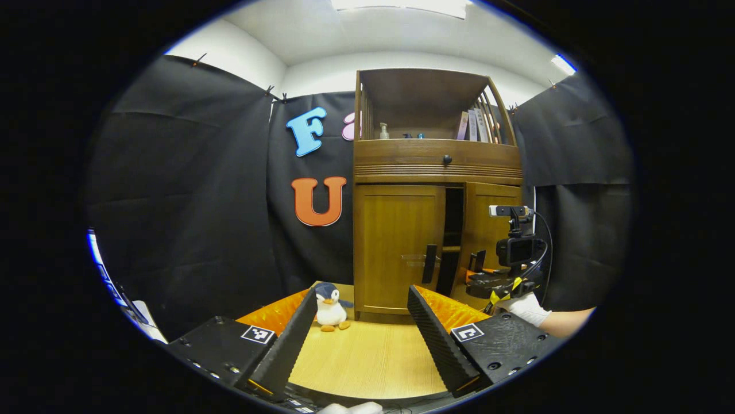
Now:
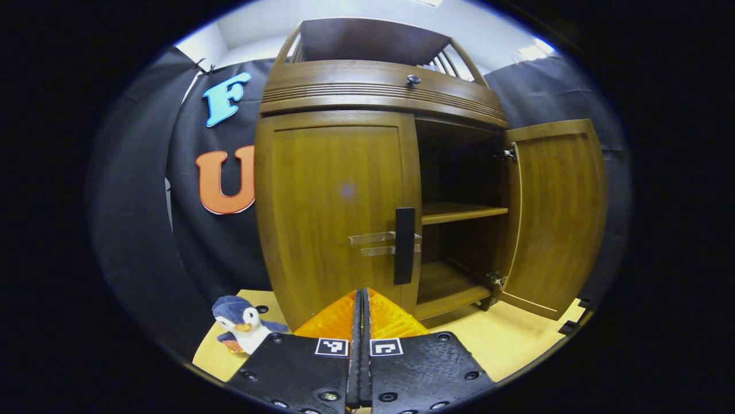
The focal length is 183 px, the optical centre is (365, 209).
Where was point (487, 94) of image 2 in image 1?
[508, 154]
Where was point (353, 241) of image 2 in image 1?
[403, 257]
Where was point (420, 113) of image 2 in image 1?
[450, 184]
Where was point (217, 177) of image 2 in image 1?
[309, 198]
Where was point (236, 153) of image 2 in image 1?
[325, 181]
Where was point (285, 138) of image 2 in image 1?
[371, 201]
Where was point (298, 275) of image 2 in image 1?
[371, 272]
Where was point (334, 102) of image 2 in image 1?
[398, 179]
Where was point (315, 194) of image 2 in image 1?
[386, 232]
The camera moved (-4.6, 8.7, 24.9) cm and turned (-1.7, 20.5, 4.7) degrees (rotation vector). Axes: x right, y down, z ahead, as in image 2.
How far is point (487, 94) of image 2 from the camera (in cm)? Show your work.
Same point in image 1: (508, 154)
Lens distortion: too large to triangulate
Depth by eye ≈ 29.2 cm
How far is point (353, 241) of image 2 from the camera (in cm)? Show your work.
Same point in image 1: (403, 257)
Lens distortion: too large to triangulate
Depth by eye ≈ 27.7 cm
